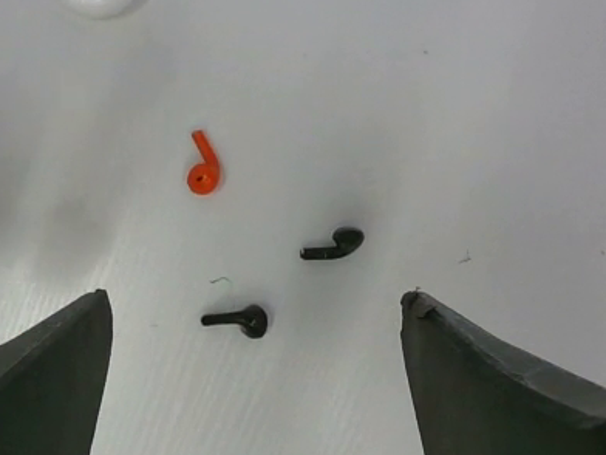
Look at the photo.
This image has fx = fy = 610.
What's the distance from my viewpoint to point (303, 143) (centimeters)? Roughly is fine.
Around 31 cm.
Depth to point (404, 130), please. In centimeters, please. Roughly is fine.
Its depth is about 31 cm.
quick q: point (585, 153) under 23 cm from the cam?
no
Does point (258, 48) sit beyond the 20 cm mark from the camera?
yes
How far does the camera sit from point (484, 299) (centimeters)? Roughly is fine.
It's about 31 cm away.
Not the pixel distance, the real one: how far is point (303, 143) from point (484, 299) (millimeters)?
Just about 121 mm.
